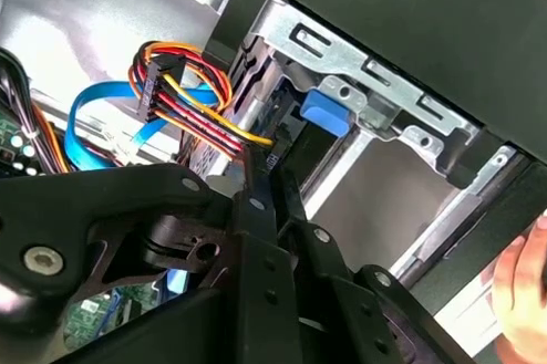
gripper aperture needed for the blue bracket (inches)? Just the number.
0.4

